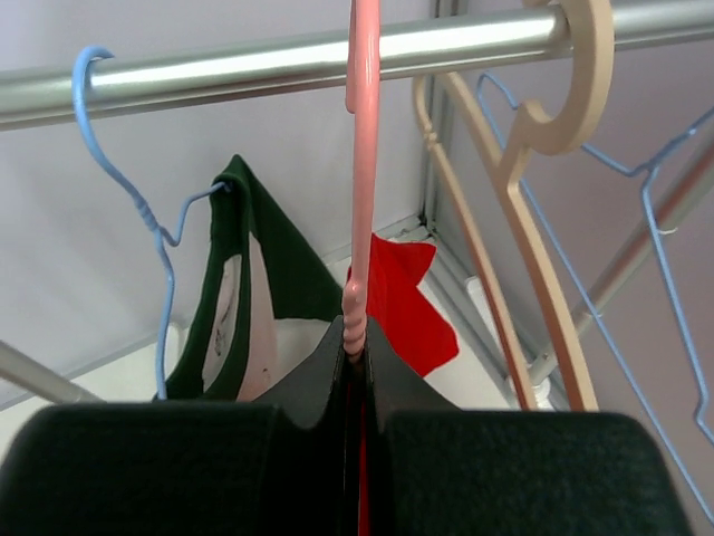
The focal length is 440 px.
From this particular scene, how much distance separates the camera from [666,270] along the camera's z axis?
368 mm

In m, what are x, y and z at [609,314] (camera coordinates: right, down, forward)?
(0.282, 0.050, 0.494)

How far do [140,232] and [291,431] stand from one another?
58.2 centimetres

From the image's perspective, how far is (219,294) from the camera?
0.973 ft

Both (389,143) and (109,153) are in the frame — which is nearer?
(109,153)

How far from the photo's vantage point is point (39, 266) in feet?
1.692

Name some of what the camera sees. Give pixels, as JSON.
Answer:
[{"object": "red cloth", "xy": [402, 296]}, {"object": "beige hanger", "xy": [526, 134]}, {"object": "pink hanger", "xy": [362, 168]}, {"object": "blue wire hanger", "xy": [146, 212]}]

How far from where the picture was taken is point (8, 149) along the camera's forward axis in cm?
40.9

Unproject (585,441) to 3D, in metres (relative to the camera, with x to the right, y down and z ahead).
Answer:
(0.017, 0.013, 0.033)

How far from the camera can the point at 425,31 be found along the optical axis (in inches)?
6.39

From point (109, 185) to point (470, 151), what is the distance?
1.530ft

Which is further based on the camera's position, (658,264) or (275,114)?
(275,114)

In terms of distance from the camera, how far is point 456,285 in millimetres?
728

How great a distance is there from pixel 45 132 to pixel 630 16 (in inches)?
18.82

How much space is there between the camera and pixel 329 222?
0.716 m

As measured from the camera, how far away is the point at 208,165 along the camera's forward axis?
0.527 metres

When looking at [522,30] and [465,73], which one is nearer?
[522,30]

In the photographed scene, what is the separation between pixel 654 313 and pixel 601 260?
7.2 cm
